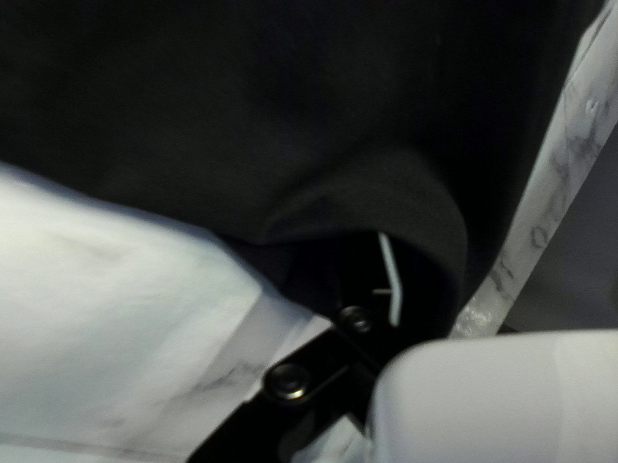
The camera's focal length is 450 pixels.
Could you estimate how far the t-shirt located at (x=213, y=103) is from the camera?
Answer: about 4.8 inches
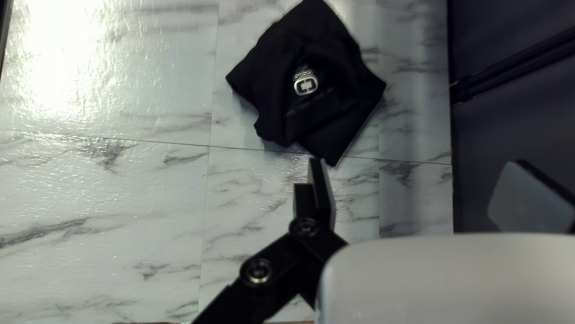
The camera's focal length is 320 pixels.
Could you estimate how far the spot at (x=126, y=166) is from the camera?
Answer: about 19.1 inches
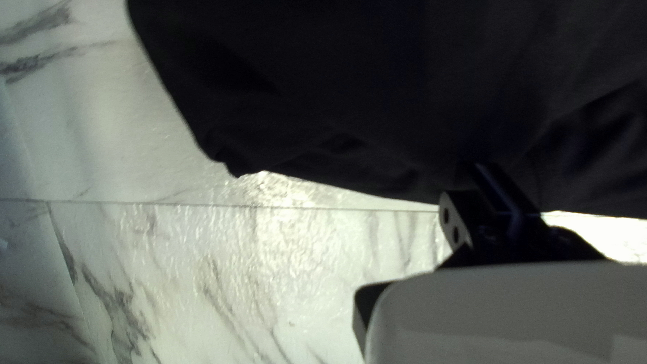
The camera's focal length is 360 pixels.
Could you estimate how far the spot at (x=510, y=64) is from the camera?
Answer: about 5.2 inches
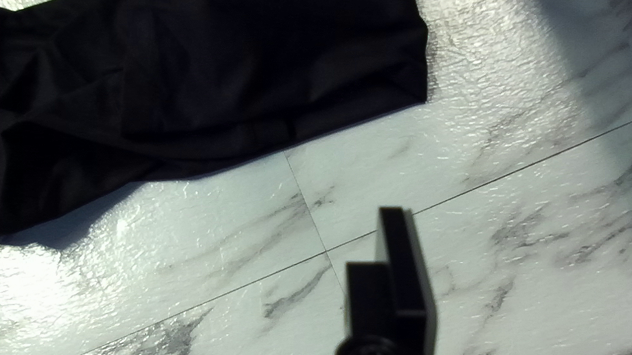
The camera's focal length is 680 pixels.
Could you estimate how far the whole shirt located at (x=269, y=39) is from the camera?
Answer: about 22.4 inches
